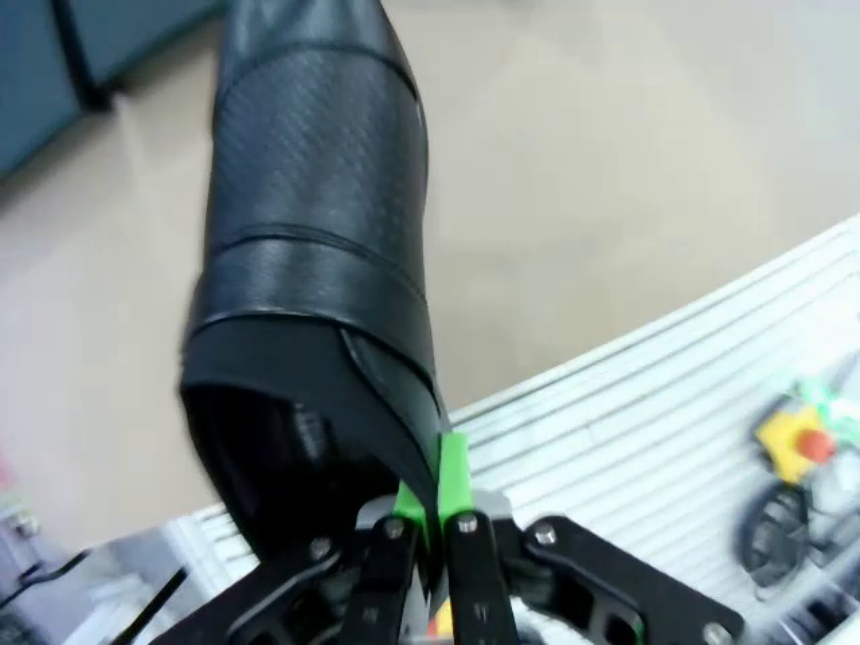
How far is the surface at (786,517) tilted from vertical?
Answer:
81°.
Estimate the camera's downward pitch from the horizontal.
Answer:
85°.
